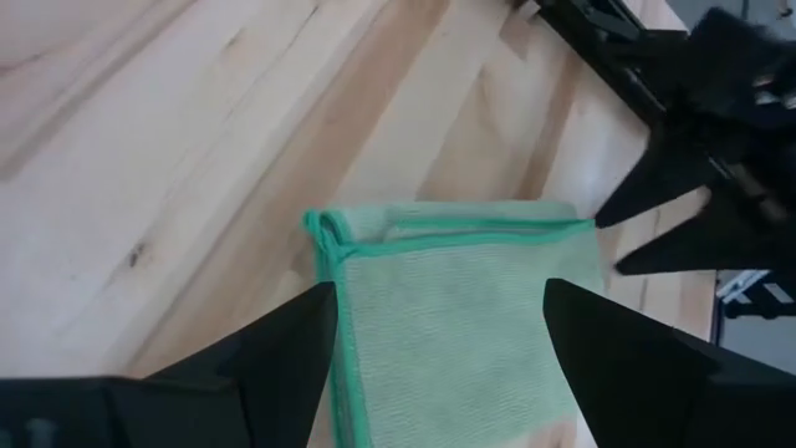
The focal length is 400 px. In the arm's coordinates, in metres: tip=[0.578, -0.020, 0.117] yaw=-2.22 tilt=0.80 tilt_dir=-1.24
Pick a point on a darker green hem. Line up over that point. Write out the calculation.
Darker green hem: at (335, 269)
Spot straight below the gripper: (313, 321)
Offset right in the picture ≈ 0.009 m
Offset up in the picture ≈ 0.027 m
Picture right, in the arm's axes = (cos(yaw), sin(yaw)) = (cos(-2.22), sin(-2.22)) = (-0.605, -0.797)
Picture up, in the arm's axes = (-sin(yaw), cos(yaw)) = (0.797, -0.605)
Move = offset right × picture right + offset up × picture up = 0.009 × (-0.605, -0.797) + 0.027 × (0.797, -0.605) = (0.016, -0.024) m
Target = tip + move = (0.578, -0.020) + (0.016, -0.024) = (0.594, -0.044) m
Distance to move = √(0.016² + (-0.024)²) = 0.029 m
Already lined up (within 0.02 m)? 0.029 ≥ 0.02, so no
